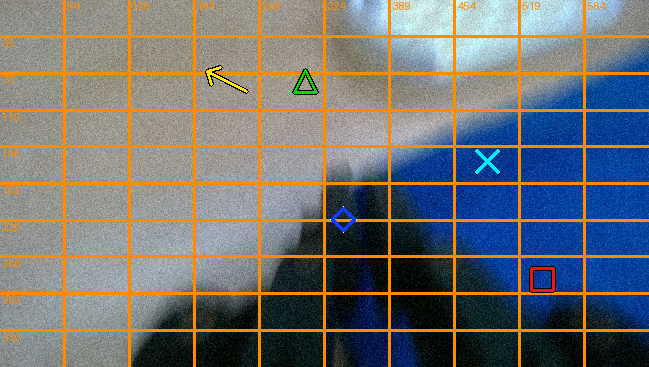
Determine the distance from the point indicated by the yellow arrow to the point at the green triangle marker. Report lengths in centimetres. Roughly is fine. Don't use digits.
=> Four centimetres
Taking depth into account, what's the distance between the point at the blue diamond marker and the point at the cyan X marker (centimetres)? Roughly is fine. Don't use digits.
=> Eight centimetres
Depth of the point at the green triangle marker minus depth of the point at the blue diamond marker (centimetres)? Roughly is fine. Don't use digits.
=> Seven centimetres
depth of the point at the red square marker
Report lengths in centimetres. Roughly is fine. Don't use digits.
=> Nine centimetres
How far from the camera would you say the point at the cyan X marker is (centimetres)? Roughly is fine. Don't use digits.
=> Thirteen centimetres
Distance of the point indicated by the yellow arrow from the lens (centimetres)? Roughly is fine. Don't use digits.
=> Fourteen centimetres
